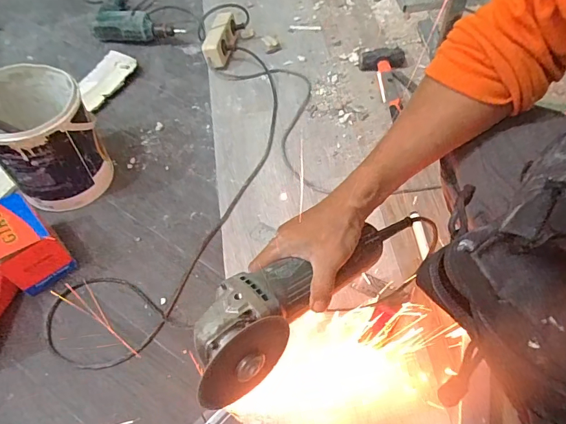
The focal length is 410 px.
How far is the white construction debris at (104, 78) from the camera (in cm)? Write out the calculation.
Endpoints: (134, 58), (86, 109)
True size ≈ 16.5 cm
Size in the image = √((134 − 86)² + (109 − 58)²) = 70 px
Distance from the camera = focal length × true size ÷ size in the image = 410 × 16.5 ÷ 70 = 96.6 cm
